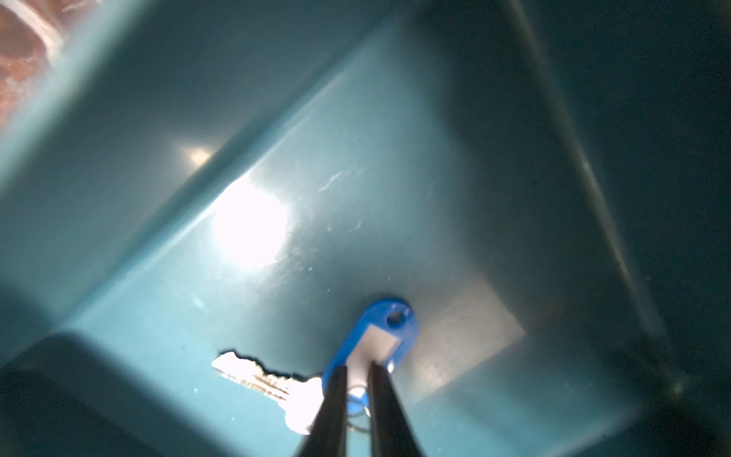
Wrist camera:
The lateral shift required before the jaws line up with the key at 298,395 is 2 cm left.
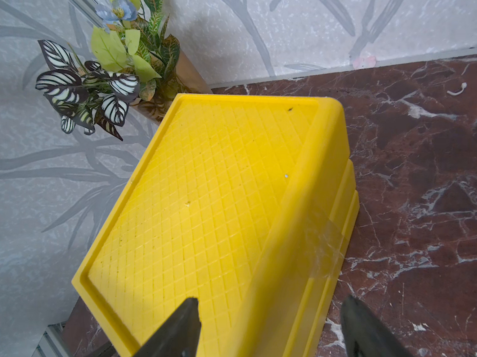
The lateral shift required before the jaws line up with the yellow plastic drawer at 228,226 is 3 cm left.
